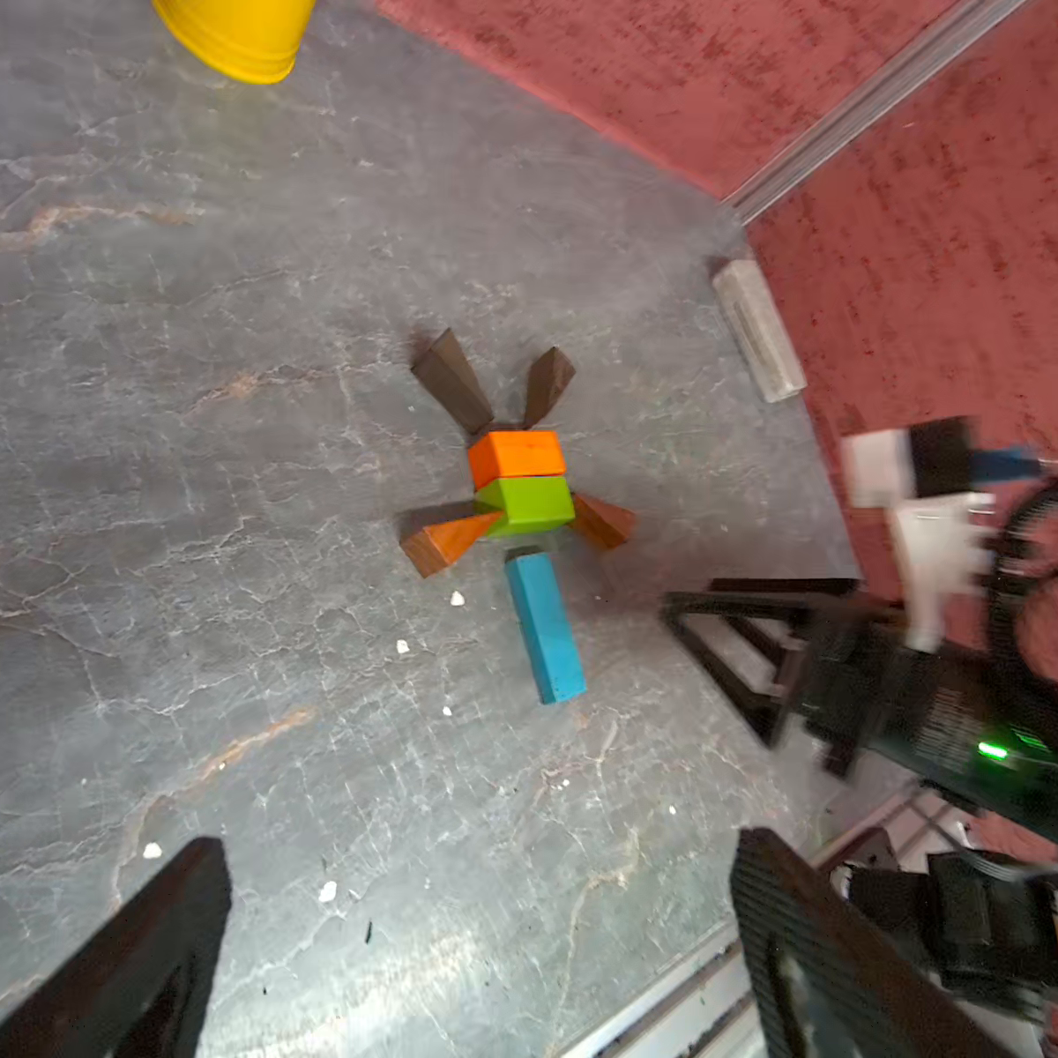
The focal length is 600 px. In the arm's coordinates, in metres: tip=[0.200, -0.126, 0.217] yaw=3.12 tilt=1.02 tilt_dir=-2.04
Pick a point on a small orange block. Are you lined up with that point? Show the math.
Small orange block: pixel (514, 453)
Going straight down, the gripper lands at: (198, 821)
Error right in the picture ≈ 0.154 m
Error up in the picture ≈ 0.206 m
Picture right, in the arm's axes = (cos(yaw), sin(yaw)) = (cos(3.12), sin(3.12)) = (-1.000, 0.022)
Picture up, in the arm's axes = (-sin(yaw), cos(yaw)) = (-0.022, -1.000)
Move = error right × picture right + error up × picture up = 0.154 × (-1.000, 0.022) + 0.206 × (-0.022, -1.000) = (-0.159, -0.203) m
Goal = tip + move = (0.200, -0.126) + (-0.159, -0.203) = (0.041, -0.329) m
Distance to move = √((-0.159)² + (-0.203)²) = 0.258 m
Lined up (within 0.02 m)? 0.258 ≥ 0.02, so no
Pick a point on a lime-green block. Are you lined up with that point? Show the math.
Lime-green block: pixel (537, 504)
Going straight down, the gripper lands at: (198, 821)
Error right in the picture ≈ 0.173 m
Error up in the picture ≈ 0.177 m
Picture right, in the arm's axes = (cos(yaw), sin(yaw)) = (cos(3.12), sin(3.12)) = (-1.000, 0.022)
Picture up, in the arm's axes = (-sin(yaw), cos(yaw)) = (-0.022, -1.000)
Move = error right × picture right + error up × picture up = 0.173 × (-1.000, 0.022) + 0.177 × (-0.022, -1.000) = (-0.177, -0.173) m
Goal = tip + move = (0.200, -0.126) + (-0.177, -0.173) = (0.023, -0.299) m
Distance to move = √((-0.177)² + (-0.173)²) = 0.248 m
Lined up (within 0.02 m)? 0.248 ≥ 0.02, so no
